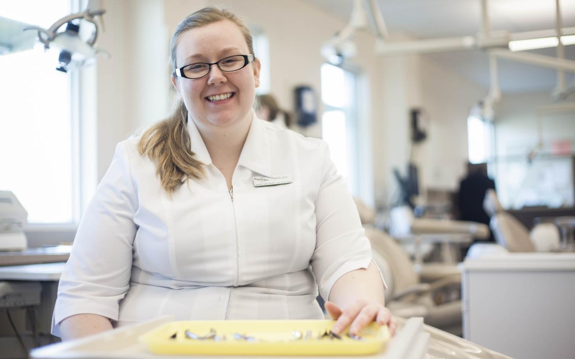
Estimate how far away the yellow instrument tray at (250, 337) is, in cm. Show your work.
Endpoints: (141, 337), (391, 337)
Physical span ≈ 27.3 cm
Span in pixels = 391 − 141 = 250 px
Focal length ≈ 550 px
Depth = focal length × physical span ÷ span in pixels = 550 × 27.3 ÷ 250 = 60.1 cm
